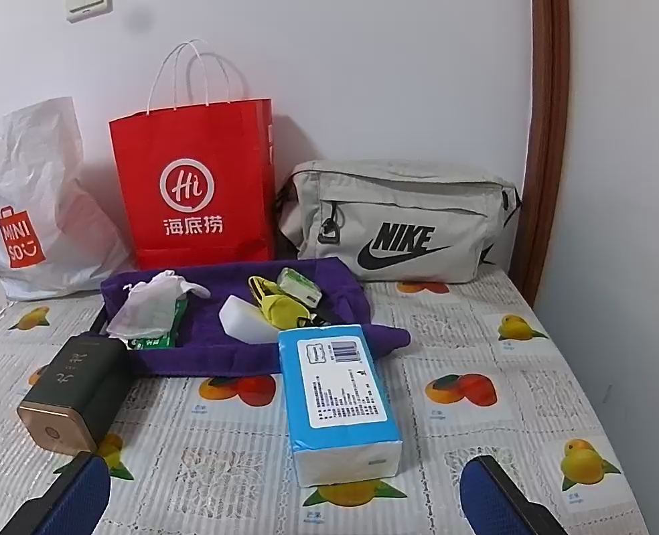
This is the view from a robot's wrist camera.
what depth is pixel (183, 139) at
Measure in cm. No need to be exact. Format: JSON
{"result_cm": 55}
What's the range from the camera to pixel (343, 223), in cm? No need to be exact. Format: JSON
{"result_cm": 61}
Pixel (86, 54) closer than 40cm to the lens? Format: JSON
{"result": false}
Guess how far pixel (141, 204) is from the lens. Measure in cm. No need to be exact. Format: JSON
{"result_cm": 60}
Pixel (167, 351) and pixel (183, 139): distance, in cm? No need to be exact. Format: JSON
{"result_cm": 31}
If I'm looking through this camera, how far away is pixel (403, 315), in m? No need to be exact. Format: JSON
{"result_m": 0.56}
